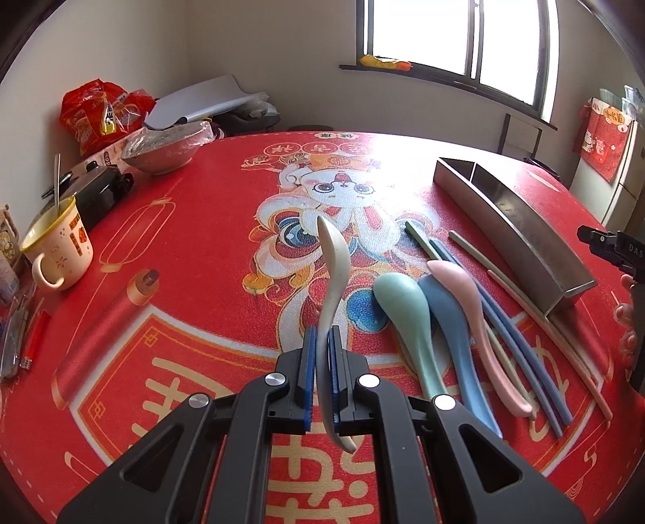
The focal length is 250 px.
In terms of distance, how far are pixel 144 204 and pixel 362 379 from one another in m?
0.40

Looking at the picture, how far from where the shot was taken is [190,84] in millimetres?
893

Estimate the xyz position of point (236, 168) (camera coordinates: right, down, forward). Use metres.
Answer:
(-0.141, -0.168, 0.377)

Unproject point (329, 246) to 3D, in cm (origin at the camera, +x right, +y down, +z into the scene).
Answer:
(0.5, -1.3, 15.3)

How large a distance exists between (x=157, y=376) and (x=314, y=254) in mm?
166

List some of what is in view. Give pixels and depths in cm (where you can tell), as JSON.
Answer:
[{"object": "cream spoon", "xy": [333, 274]}, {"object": "red tablecloth", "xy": [194, 250], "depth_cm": 22.9}]

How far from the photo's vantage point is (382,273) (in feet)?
0.68

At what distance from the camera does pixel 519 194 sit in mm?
351

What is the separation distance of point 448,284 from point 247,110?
1.04m

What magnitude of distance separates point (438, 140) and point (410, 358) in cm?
140.7

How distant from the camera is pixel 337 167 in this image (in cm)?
36.8

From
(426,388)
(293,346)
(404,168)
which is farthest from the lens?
(404,168)

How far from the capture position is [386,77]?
36.84 inches

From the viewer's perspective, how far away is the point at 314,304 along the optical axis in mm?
184

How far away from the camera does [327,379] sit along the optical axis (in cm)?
10.4

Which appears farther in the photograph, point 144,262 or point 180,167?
point 180,167

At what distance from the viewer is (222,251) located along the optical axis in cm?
22.6

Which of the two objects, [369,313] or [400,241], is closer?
[369,313]
